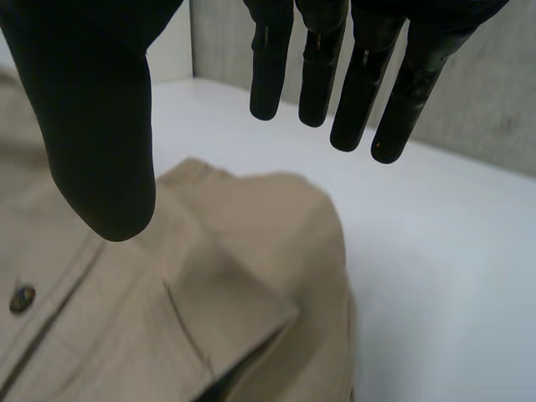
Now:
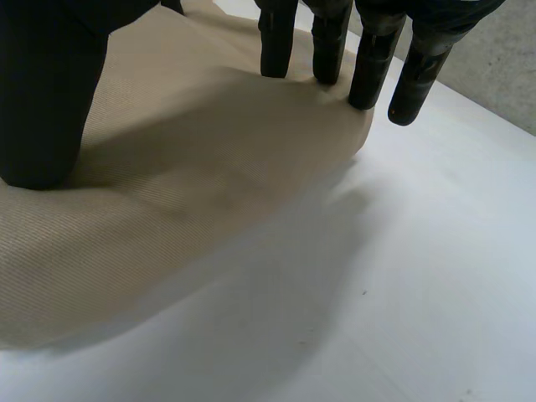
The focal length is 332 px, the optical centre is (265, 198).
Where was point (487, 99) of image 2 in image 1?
[449, 145]
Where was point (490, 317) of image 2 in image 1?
[478, 363]
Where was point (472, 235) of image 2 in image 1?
[453, 289]
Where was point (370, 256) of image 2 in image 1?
[371, 334]
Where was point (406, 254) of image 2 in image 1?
[400, 323]
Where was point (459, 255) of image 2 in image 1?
[444, 312]
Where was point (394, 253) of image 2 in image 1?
[390, 325]
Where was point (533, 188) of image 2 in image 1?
[501, 224]
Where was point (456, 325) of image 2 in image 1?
[450, 377]
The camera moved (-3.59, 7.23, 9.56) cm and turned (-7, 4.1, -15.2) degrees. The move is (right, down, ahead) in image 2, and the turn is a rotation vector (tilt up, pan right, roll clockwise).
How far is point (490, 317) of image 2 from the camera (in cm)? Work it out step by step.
In image 1: (478, 363)
Lens distortion: small
Corrected for the turn = (478, 363) rotated by (7, -4.1, 15.2) degrees = (395, 352)
Parallax in x = 395 - 490 = -95 px
Pixels from centre = 395 - 265 = 130 px
Depth = (focal length * move right - pixels from centre * move ahead) / parallax = (332 * (-3.59) - 130 * 9.56) / (-95) = (-1191.88 - 1242.8) / (-95) = -2434.68 / (-95) = 25.6 cm
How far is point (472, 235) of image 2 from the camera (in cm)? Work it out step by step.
In image 1: (453, 289)
Lens distortion: small
Corrected for the turn = (453, 289) rotated by (7, -4.1, 15.2) degrees = (395, 284)
Parallax in x = 395 - 472 = -77 px
Pixels from centre = 395 - 265 = 130 px
Depth = (focal length * move right - pixels from centre * move ahead) / parallax = (332 * (-3.59) - 130 * 9.56) / (-77) = (-1191.88 - 1242.8) / (-77) = -2434.68 / (-77) = 31.6 cm
